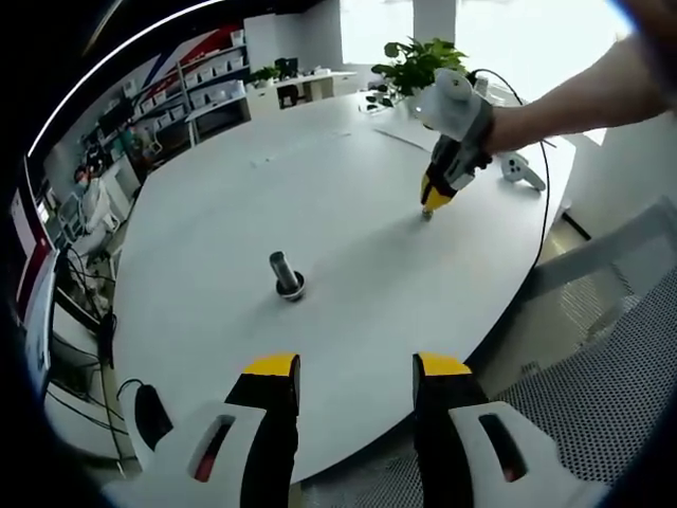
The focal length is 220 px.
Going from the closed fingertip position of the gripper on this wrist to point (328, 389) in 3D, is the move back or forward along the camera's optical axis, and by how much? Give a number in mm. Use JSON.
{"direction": "forward", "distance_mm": 74}

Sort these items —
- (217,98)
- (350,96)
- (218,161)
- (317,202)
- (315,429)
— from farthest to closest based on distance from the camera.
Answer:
(217,98)
(350,96)
(218,161)
(317,202)
(315,429)

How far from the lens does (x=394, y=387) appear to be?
197mm

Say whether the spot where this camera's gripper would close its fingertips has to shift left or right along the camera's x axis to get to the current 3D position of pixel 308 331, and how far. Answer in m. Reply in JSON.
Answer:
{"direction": "left", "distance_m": 0.048}

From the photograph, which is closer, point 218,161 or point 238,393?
point 238,393

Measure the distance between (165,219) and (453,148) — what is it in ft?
2.057

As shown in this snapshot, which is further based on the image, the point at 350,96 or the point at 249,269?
the point at 350,96

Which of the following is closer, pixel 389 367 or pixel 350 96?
pixel 389 367

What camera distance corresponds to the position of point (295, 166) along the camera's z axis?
479 mm

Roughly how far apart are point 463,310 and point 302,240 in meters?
0.244

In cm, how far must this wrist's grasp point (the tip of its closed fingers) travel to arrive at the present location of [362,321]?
12.4

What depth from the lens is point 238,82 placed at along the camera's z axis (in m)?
2.081

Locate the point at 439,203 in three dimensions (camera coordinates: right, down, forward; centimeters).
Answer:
(12.1, -7.5, 29.3)

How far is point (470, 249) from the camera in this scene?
0.303 metres

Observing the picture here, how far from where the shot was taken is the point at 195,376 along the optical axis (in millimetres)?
199

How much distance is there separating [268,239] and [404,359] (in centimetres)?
26.0

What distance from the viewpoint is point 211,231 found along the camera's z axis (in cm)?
36.0

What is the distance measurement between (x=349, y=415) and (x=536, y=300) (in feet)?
0.989

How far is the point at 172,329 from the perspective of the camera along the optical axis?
237mm

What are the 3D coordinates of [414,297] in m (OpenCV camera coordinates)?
(0.073, 0.049, 0.261)

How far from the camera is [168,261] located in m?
0.319

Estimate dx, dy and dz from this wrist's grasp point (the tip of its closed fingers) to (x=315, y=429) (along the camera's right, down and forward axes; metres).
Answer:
(-0.035, 0.120, 0.048)

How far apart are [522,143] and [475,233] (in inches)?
6.67

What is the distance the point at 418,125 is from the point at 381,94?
0.222 m

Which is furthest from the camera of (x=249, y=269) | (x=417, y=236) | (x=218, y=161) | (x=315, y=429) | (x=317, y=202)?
(x=218, y=161)

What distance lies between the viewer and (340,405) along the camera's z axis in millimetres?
188

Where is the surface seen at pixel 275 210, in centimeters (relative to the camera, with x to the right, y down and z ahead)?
(-14.0, -8.5, 37.9)
